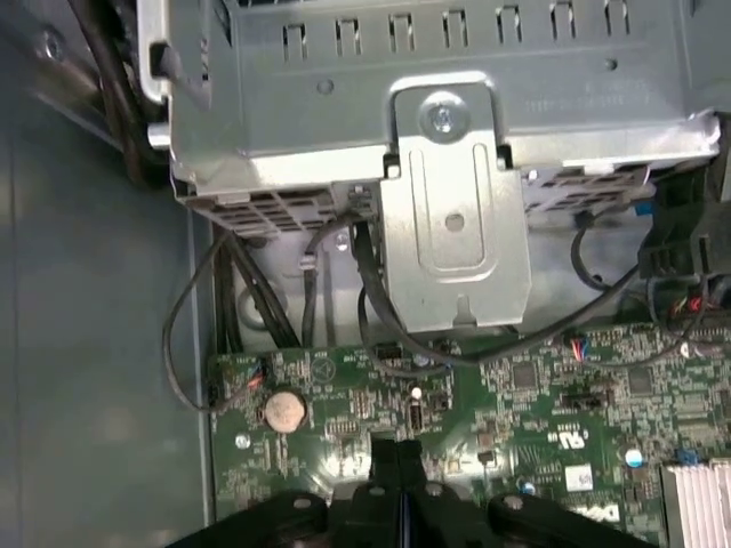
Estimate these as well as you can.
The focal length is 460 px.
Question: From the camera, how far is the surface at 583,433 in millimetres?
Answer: 227

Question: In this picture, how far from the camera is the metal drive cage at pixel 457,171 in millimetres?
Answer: 155

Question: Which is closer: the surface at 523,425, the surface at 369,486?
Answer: surface at 369,486

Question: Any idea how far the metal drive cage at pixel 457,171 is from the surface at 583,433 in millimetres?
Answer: 157

